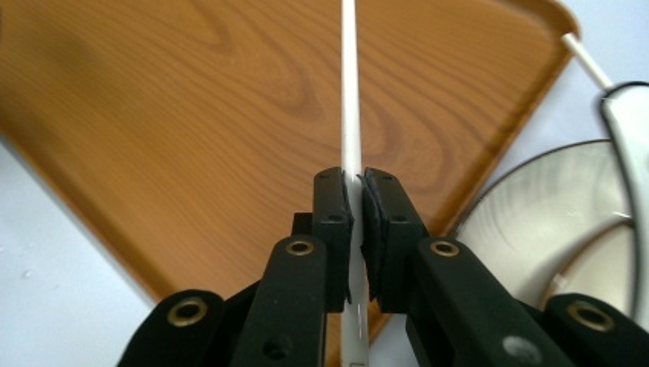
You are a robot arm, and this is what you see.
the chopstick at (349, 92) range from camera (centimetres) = 13
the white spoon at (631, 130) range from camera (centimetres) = 8
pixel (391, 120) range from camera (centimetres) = 18
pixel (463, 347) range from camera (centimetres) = 5
